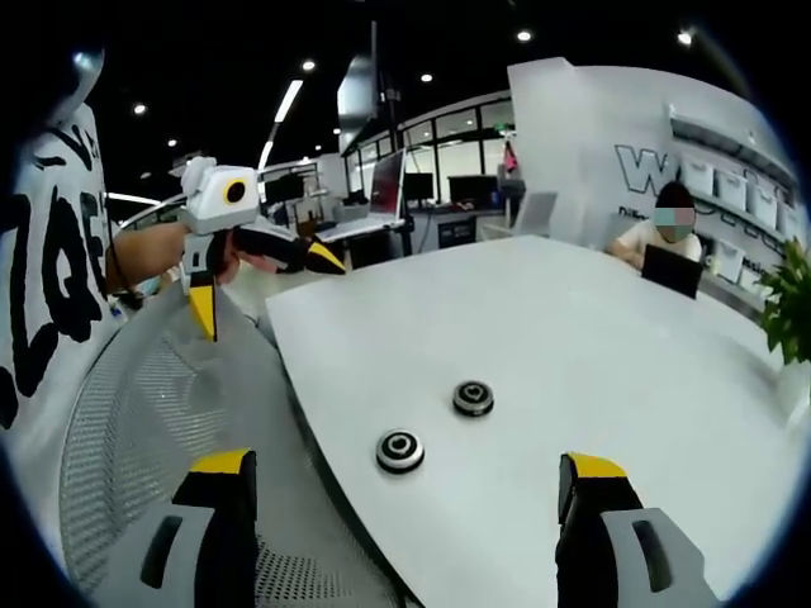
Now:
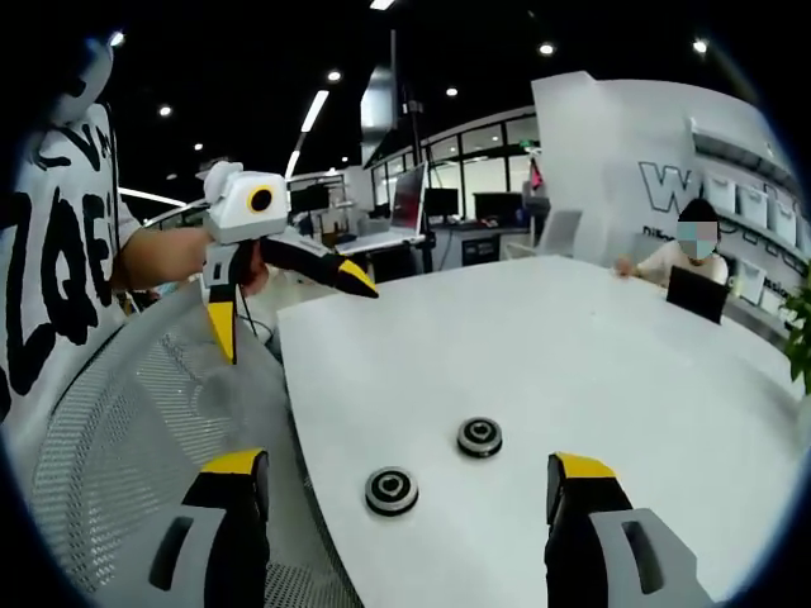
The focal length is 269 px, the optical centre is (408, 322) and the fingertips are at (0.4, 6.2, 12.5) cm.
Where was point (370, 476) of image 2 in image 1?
[380, 438]
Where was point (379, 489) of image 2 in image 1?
[389, 449]
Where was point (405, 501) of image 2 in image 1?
[413, 458]
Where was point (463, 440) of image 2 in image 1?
[458, 400]
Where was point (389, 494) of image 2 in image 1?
[399, 452]
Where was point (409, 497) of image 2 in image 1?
[417, 454]
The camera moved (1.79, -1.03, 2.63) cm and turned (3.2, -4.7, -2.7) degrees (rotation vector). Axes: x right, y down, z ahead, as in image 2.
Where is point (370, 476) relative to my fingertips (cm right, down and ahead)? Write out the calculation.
Same point in image 1: (380, 438)
Lens distortion: large, but it has little effect on this depth
With the camera's turn undone = (380, 438) rotated by (-3.2, 4.7, 2.7) degrees = (396, 455)
Parallax in x = 396 - 370 = 26 px
Pixels from centre = 396 - 408 = -12 px
Depth = (focal length · move right - pixels from centre · move ahead) / parallax = (269 · 1.79 - (-12) · 2.63) / 26 = (481.51 - (-31.56)) / 26 = 513.07 / 26 = 19.7 cm
Right of the camera ≈ -3.2 cm
Down from the camera ≈ 12.9 cm
From the fingertips = (right, down, depth) - fingertips = (-3.2, 12.9, 19.7) - (0.4, 6.2, 12.5) = (-3.6, 6.7, 7.2) cm
Between the fingers? no
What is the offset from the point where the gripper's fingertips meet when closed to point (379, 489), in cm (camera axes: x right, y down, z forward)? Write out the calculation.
Same point in image 1: (389, 449)
Lens distortion: too large to triangulate
Depth ≈ 18.1 cm
Right of the camera ≈ -2.3 cm
Down from the camera ≈ 13.1 cm
From the fingertips = (right, down, depth) - fingertips = (-2.3, 13.1, 18.1) - (0.4, 6.2, 12.5) = (-2.7, 6.9, 5.6) cm
Between the fingers? no
